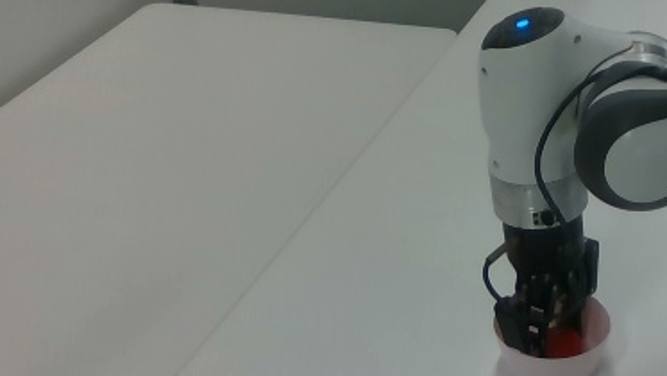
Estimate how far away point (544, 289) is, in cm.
101.9
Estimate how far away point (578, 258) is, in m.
0.997
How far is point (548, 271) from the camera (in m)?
0.990
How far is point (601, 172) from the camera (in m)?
0.830
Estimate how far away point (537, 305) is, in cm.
102.1
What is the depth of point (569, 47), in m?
0.877
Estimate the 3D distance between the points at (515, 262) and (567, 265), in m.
0.047
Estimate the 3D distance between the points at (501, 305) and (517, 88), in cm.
21.5
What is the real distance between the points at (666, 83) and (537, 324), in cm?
29.3
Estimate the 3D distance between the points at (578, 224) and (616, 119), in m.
0.182
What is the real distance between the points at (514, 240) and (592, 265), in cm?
12.4
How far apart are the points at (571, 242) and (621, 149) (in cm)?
18.2
